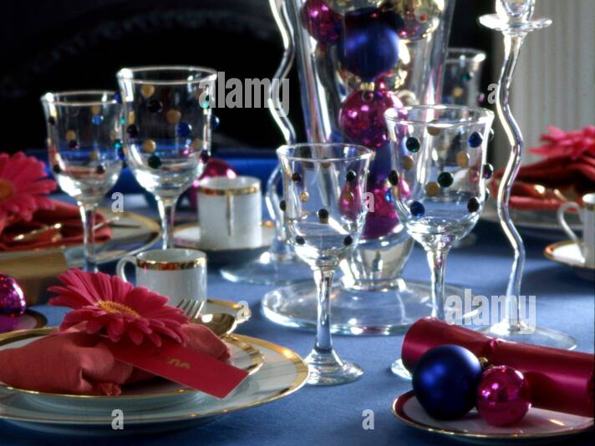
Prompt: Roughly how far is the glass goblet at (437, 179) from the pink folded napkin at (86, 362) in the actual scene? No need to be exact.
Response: approx. 0.3 m

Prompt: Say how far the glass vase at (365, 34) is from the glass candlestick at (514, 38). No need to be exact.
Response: approx. 0.1 m

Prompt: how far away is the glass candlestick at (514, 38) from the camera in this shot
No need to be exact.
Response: approx. 1.7 m

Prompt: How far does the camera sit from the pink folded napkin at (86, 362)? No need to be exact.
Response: approx. 1.4 m

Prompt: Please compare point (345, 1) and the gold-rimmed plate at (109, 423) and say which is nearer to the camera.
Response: the gold-rimmed plate at (109, 423)

